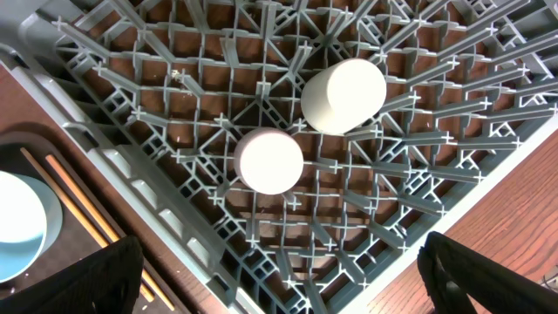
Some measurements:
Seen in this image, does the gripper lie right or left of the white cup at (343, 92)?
Left
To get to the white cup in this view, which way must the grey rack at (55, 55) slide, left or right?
Right
